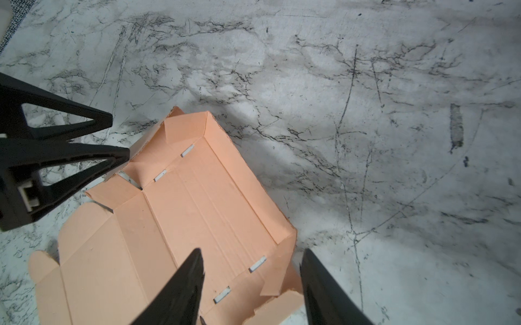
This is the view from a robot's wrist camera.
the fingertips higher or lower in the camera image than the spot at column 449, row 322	higher
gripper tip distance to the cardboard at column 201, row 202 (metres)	0.128
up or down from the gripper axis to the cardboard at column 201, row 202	down
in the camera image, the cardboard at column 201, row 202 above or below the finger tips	above
